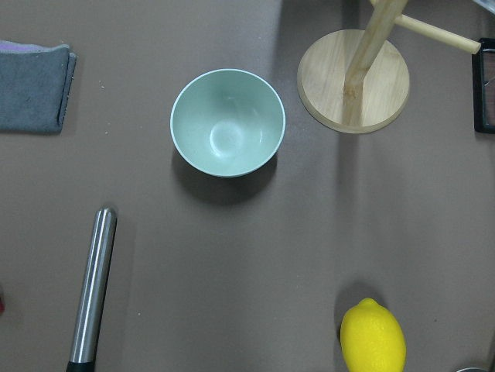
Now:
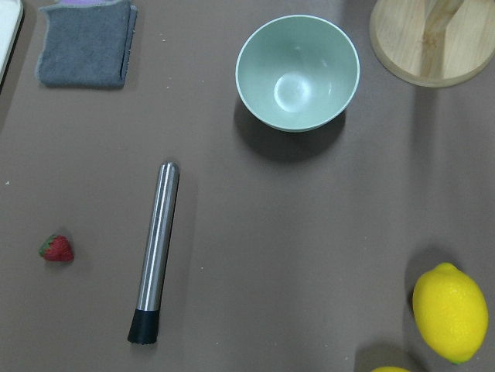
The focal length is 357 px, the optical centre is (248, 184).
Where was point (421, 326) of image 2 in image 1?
[348, 361]
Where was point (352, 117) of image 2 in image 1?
[283, 161]
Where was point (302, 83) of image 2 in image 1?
[236, 130]
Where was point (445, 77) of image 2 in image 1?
[363, 124]
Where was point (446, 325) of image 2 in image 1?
[368, 359]
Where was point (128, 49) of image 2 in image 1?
[66, 96]
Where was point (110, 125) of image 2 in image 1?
[46, 170]
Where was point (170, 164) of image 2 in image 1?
[107, 210]
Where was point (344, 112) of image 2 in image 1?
[274, 157]
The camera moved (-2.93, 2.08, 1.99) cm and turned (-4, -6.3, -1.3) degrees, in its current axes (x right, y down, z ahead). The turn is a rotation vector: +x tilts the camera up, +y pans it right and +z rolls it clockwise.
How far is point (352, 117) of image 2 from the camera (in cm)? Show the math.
Match in image 1: (283, 161)
Lens distortion: small
Corrected for the turn = (283, 161) rotated by (4, 6.3, 1.3) degrees = (324, 136)
Shift in x = 324 - 352 = -28 px
Pixels from centre = 324 - 248 = 76 px
Depth = (focal length × move right - pixels from centre × move ahead) / shift = (357 × (-2.93) - 76 × 1.99) / (-28) = (-1046.01 - 151.24) / (-28) = -1197.25 / (-28) = 42.8 cm
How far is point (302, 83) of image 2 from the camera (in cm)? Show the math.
Match in image 1: (236, 130)
Lens distortion: small
Corrected for the turn = (236, 130) rotated by (4, 6.3, 1.3) degrees = (277, 104)
Shift in x = 277 - 302 = -25 px
Pixels from centre = 277 - 248 = 29 px
Depth = (focal length × move right - pixels from centre × move ahead) / shift = (357 × (-2.93) - 29 × 1.99) / (-25) = (-1046.01 - 57.71) / (-25) = -1103.72 / (-25) = 44.1 cm
